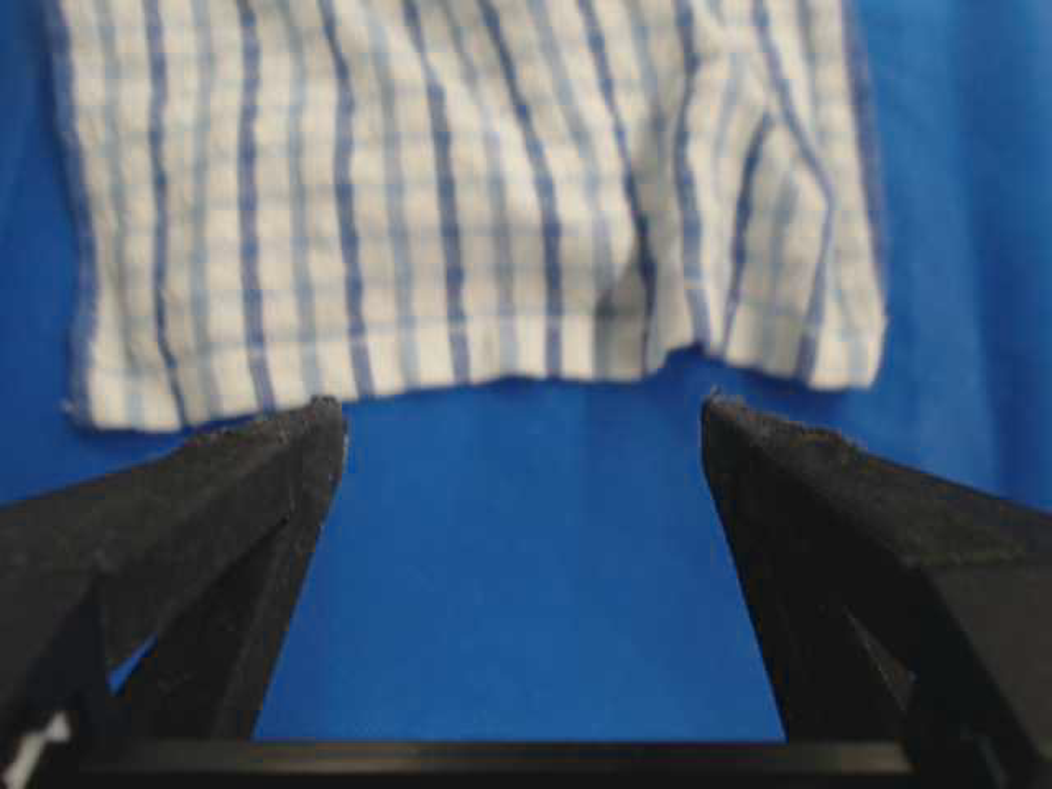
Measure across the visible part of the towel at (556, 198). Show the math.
Physical size ≈ 23.8 cm
Edges: (85, 217), (865, 187)
Apparent size = √((865 - 85)² + (217 - 187)²) = 781 px
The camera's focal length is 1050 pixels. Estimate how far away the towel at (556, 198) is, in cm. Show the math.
Distance = focal length · physical size / apparent size = 1050 · 23.8 / 781 = 32.0 cm
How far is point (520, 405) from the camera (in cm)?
30.6
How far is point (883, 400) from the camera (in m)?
0.302
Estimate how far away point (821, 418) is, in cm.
30.5
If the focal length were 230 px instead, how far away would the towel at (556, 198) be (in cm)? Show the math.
Distance = focal length · physical size / apparent size = 230 · 23.8 / 781 = 7.0 cm
